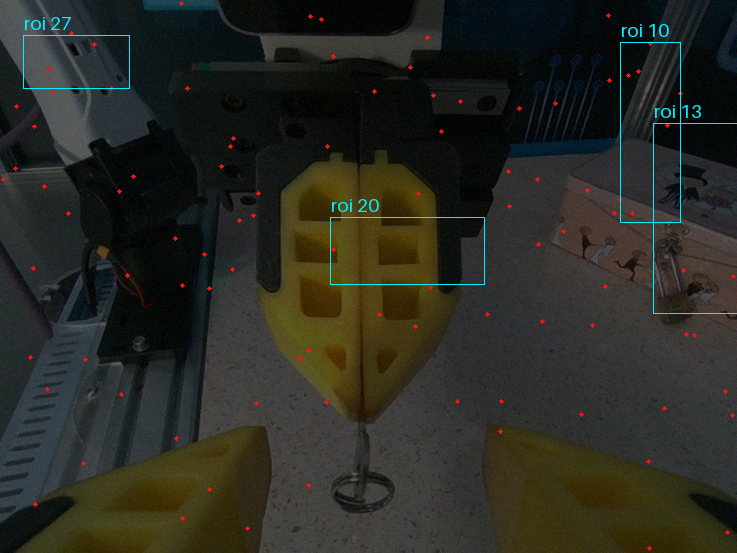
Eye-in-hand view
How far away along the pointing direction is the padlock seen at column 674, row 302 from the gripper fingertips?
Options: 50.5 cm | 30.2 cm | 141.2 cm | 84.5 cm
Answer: 30.2 cm
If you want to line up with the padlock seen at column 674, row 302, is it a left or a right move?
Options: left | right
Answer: right
